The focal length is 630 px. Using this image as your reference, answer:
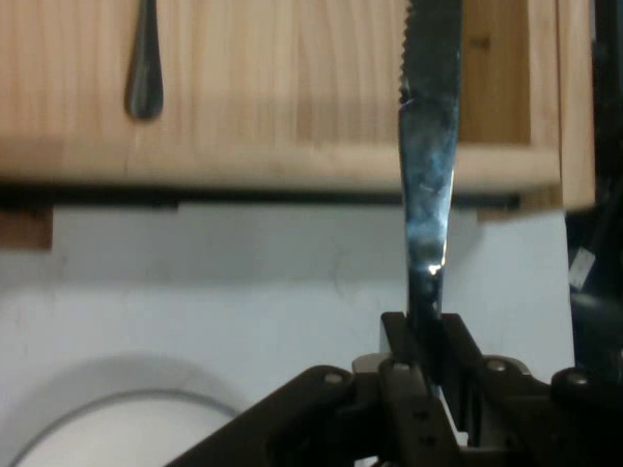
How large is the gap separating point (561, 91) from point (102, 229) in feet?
0.855

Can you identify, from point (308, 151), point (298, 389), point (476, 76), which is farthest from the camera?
point (476, 76)

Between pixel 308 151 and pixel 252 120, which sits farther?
pixel 252 120

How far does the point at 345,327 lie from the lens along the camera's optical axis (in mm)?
385

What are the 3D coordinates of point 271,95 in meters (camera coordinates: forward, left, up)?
(0.384, 0.025, 0.084)

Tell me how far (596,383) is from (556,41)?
222mm

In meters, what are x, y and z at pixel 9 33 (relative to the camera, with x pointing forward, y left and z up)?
(0.367, 0.174, 0.116)

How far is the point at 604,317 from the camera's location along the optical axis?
71.7 cm

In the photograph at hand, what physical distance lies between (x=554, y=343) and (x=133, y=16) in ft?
1.078

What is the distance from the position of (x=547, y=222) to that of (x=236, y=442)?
344 millimetres

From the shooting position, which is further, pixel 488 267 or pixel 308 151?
pixel 488 267

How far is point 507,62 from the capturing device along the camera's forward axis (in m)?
0.324

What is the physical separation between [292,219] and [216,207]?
0.047m

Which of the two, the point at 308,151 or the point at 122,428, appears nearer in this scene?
the point at 308,151

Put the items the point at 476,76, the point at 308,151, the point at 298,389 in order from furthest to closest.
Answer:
the point at 476,76 → the point at 308,151 → the point at 298,389

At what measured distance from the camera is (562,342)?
0.402 m

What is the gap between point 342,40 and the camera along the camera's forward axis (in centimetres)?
39.2

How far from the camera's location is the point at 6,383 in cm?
35.8

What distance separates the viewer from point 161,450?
36.2 cm

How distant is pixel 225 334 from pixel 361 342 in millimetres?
83

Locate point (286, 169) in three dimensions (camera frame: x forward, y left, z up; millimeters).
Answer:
(279, 11, 29)

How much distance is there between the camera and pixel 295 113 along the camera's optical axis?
0.385 meters

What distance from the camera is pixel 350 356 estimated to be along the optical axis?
38.4 cm
